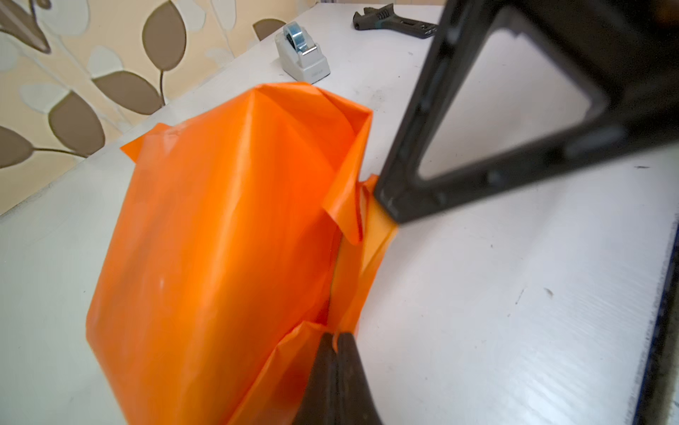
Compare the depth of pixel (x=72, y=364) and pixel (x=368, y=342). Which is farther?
Pixel (x=72, y=364) is more distant.
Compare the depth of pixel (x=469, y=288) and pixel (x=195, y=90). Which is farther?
Pixel (x=195, y=90) is more distant.
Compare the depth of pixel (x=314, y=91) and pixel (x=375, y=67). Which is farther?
Pixel (x=375, y=67) is more distant.
